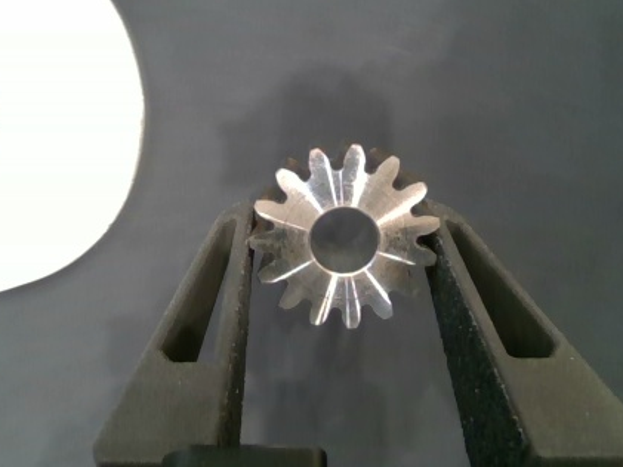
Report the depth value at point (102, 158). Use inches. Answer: Estimated at 7 inches.
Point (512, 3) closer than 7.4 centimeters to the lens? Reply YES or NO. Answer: NO
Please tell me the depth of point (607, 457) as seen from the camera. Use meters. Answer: Maybe 0.06 meters.
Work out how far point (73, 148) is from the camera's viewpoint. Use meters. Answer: I'd estimate 0.17 meters.
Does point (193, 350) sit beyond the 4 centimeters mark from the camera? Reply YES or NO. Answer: YES
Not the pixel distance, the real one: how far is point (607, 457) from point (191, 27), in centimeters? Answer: It comes to 16 centimeters.
